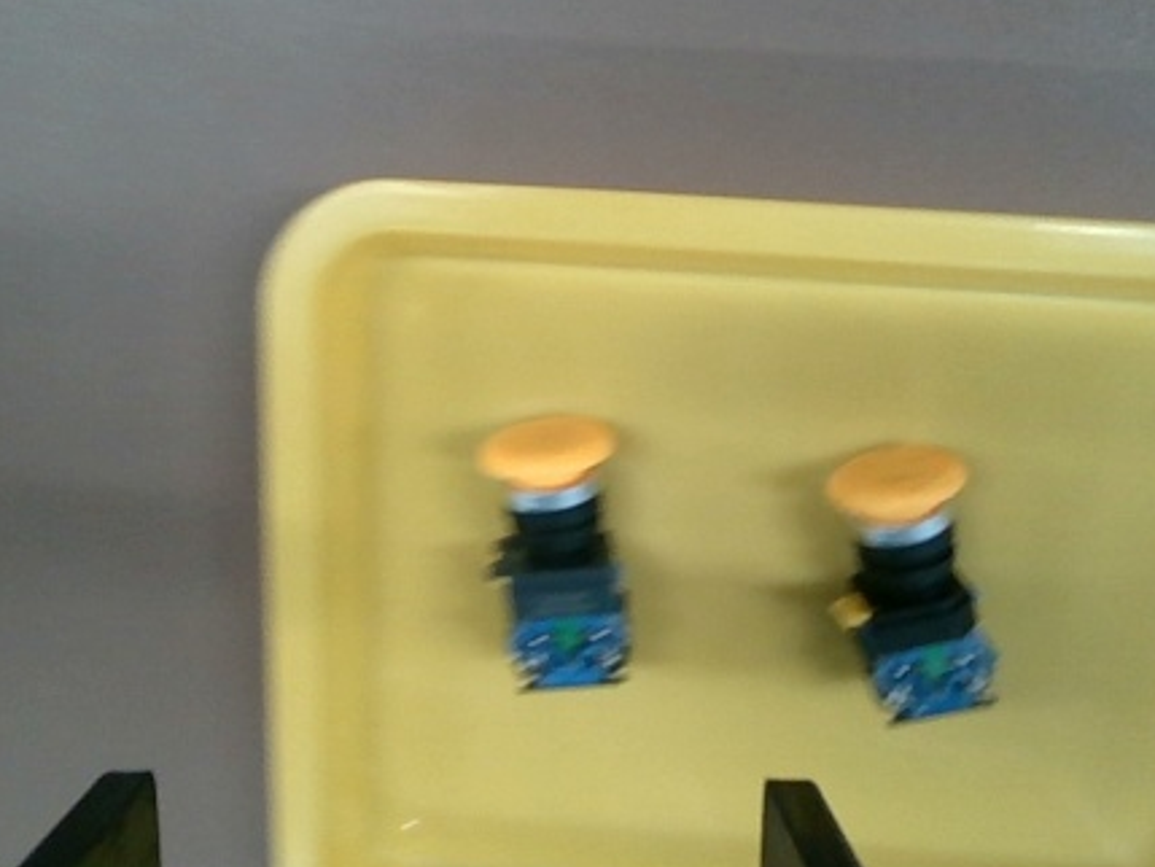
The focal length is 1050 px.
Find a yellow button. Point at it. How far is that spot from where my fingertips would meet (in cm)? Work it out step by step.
Where the fingertips would meet: pixel (471, 806), depth ≈ 16.4 cm
Yellow button: pixel (553, 451), depth ≈ 29.9 cm
Forward = object depth - fingertip depth = 29.9 - 16.4 = 13.5 cm
Right of the fingertips ≈ 1.5 cm
Down from the fingertips ≈ -5.3 cm
Total distance = √(forward² + right² + down²) = √(13.5² + 1.5² + (-5.3)²) = 14.6 cm
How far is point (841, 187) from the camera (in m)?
0.300
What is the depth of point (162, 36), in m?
0.300
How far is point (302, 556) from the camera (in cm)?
31.3
